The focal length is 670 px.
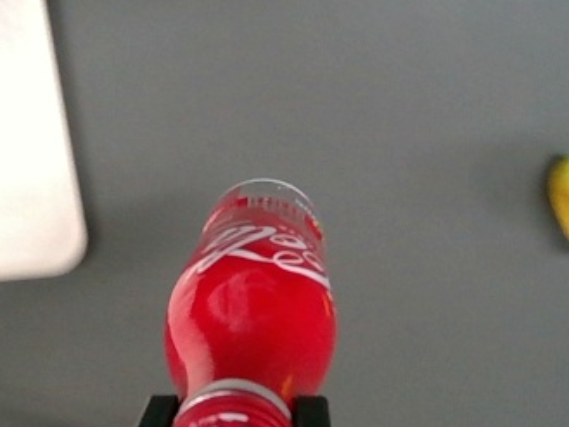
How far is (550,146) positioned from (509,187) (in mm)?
45

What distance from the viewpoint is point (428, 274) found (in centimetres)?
55.4

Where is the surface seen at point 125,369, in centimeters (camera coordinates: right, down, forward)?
(-13.5, 13.2, 56.2)

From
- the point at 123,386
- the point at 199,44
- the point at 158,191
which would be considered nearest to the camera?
the point at 199,44

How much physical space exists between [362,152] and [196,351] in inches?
14.73

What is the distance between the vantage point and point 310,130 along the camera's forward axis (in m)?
0.511

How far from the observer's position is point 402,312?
56.3cm

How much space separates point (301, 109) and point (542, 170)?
19.9 cm

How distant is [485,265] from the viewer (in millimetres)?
555

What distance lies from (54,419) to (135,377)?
3.25 inches

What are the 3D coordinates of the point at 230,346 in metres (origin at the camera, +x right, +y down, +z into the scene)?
(-0.013, 0.032, 0.159)

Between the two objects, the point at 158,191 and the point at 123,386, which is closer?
the point at 158,191

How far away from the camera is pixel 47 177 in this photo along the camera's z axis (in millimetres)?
506

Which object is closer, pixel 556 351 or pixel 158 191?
pixel 158 191

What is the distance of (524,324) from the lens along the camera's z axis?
57.5 centimetres

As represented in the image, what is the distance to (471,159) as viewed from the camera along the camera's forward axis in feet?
1.727

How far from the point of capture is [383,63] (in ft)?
1.635

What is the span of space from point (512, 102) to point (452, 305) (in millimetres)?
173

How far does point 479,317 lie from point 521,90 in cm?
19.2

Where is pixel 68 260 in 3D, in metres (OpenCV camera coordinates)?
(-0.172, 0.037, 0.526)

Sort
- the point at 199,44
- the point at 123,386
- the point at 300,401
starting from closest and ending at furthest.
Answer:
1. the point at 300,401
2. the point at 199,44
3. the point at 123,386

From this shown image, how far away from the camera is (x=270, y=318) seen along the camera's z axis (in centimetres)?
16.8

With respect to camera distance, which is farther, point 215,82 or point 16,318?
point 16,318
